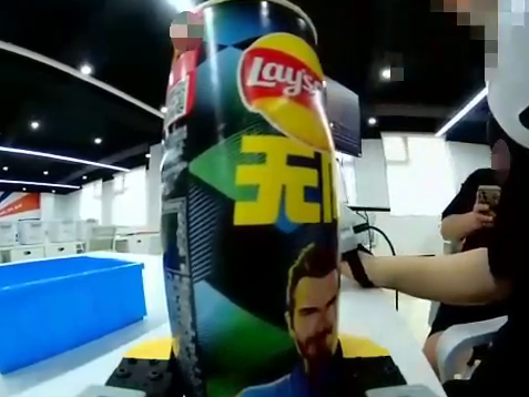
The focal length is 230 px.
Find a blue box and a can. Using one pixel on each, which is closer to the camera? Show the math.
Blue box: pixel (91, 292), depth ≈ 19.2 cm
Can: pixel (250, 201), depth ≈ 5.7 cm
Depths: 5.7 < 19.2
Answer: can
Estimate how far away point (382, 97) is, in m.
3.056
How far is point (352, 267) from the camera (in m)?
0.355
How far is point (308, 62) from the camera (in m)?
0.063
